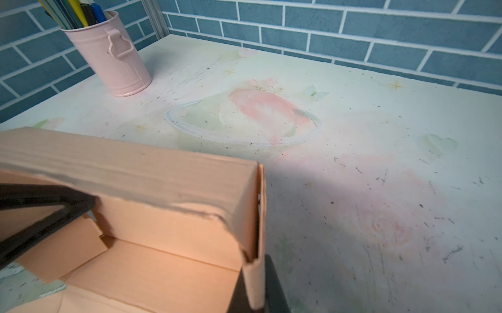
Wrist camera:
Input: If you ran np.flipud on the photo, which side would the box at pixel (103, 259) appear on, right or left?
Output: left
Input: Tapping the box at pixel (103, 259) on its right edge sends it which way, toward the centre or away from the centre of the image?
Output: away from the centre
